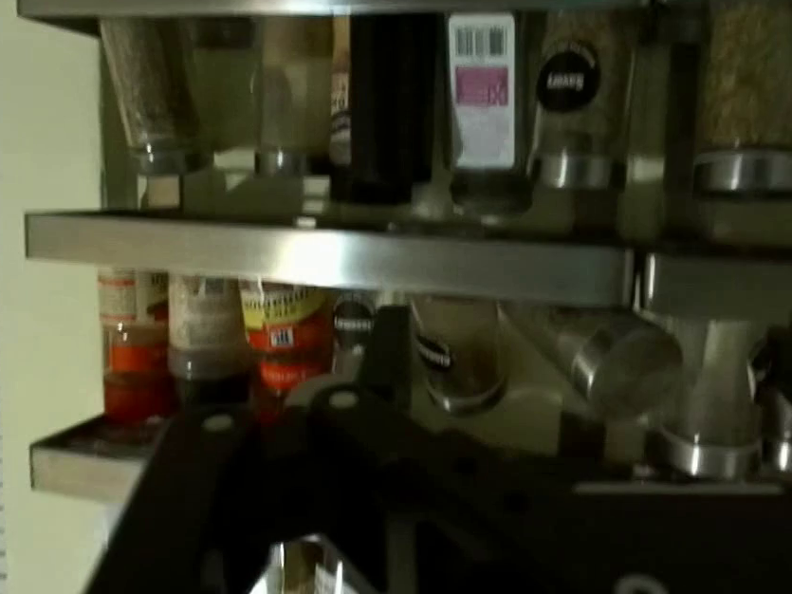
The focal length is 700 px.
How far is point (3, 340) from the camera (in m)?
0.450
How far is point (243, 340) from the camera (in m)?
0.386
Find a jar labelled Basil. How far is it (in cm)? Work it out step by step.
Pixel: (582, 80)
Opposite edges: (573, 188), (591, 10)
Size in pixels = √((591 - 573)² + (188 - 10)²) = 179 px
Real size ≈ 7.3 cm
Distance = focal length × real size / size in pixels = 700 × 7.3 / 179 = 28.5 cm
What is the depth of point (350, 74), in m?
0.315
